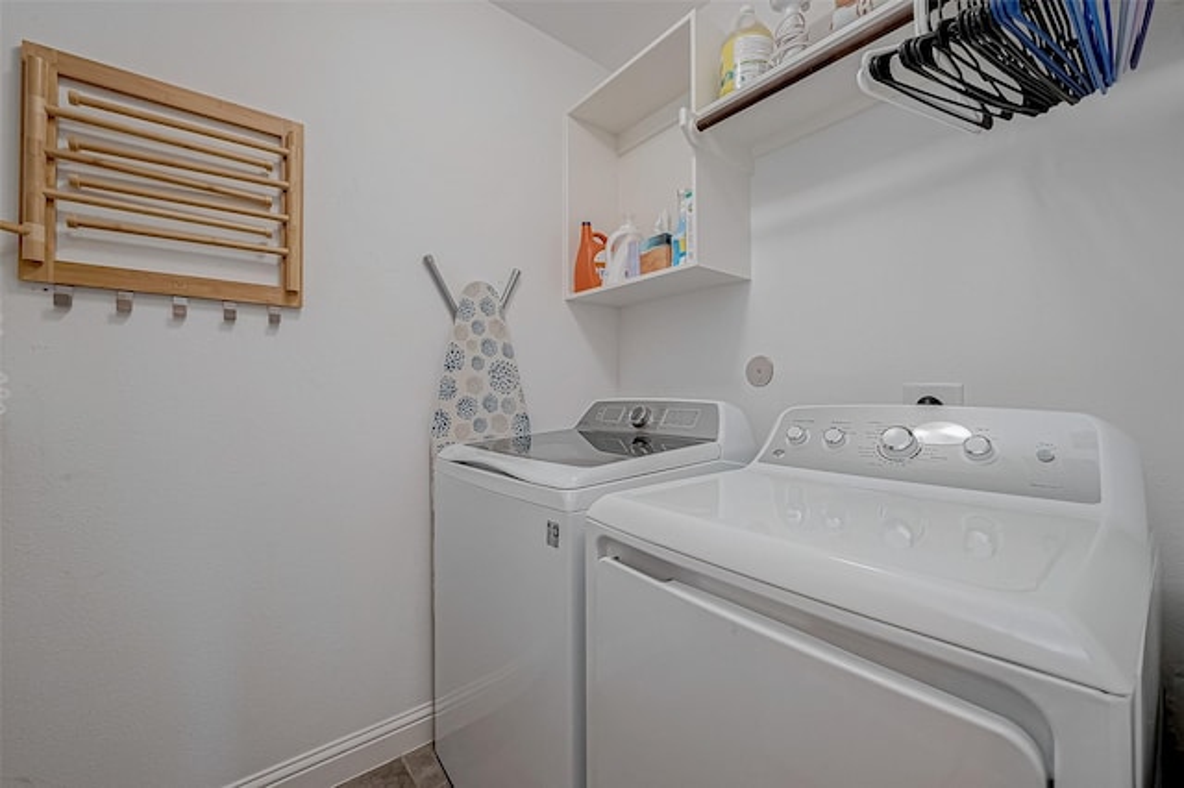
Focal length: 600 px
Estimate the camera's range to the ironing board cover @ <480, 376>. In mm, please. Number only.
1697

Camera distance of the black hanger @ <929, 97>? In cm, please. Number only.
106.4

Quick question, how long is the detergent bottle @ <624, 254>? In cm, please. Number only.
20.9

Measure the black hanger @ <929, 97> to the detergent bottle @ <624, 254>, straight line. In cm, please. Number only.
90.7

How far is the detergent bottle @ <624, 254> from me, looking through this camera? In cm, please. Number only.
181.0

